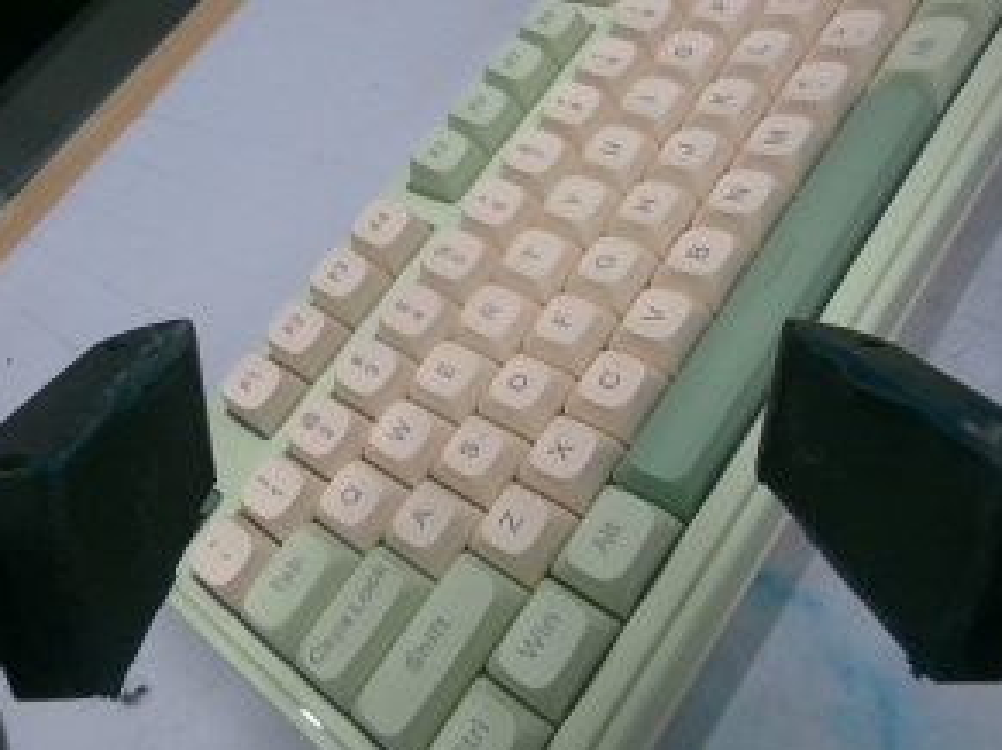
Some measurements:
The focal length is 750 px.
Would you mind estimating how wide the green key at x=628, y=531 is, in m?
0.016 meters.
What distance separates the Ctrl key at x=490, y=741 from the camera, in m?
0.136 meters.
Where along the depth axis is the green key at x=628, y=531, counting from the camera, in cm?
14.6 centimeters.
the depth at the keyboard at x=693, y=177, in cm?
18.4 centimeters.
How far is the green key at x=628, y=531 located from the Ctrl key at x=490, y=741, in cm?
4.7 centimeters.
